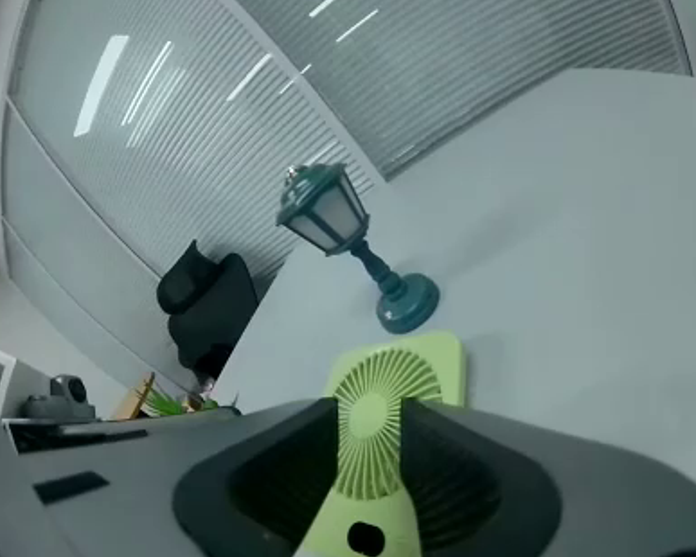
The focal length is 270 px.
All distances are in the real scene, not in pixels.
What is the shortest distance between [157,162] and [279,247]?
1.813 feet

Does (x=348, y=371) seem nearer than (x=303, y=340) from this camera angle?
Yes

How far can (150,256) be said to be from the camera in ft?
3.663

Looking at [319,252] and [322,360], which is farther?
[319,252]

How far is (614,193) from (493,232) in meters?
0.134

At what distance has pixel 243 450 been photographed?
0.207 ft

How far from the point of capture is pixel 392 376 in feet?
0.654

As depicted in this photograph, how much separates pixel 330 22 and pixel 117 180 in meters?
0.999

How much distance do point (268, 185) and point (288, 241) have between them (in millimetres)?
206

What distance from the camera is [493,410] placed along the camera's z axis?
160 mm

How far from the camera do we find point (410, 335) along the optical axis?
0.877 ft

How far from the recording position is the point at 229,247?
0.999 meters

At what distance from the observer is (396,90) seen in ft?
2.041

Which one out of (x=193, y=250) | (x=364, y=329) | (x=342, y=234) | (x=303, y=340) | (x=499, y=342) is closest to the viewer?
(x=499, y=342)

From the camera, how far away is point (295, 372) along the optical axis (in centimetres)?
36.5

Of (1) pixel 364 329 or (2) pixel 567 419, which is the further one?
(1) pixel 364 329

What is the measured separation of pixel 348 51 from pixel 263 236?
64.4 cm

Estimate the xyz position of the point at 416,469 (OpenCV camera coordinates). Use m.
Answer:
(0.027, 0.078, 0.095)

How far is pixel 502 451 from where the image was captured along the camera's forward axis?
59 millimetres

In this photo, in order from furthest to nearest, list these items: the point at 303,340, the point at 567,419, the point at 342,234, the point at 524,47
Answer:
the point at 524,47, the point at 303,340, the point at 342,234, the point at 567,419

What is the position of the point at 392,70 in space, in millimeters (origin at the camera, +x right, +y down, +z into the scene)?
(111, -540, 593)

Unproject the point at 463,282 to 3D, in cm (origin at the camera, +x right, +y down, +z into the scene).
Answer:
(11.9, 0.5, 26.6)

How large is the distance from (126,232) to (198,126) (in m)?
0.684
